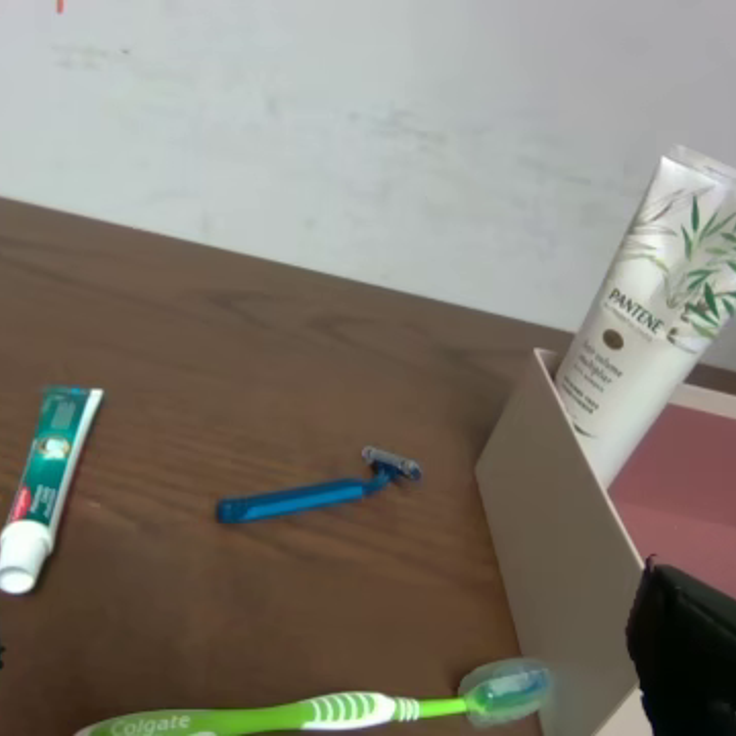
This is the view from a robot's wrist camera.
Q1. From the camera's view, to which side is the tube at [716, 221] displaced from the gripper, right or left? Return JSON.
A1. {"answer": "right"}

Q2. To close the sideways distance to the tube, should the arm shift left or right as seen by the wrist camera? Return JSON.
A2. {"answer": "right"}

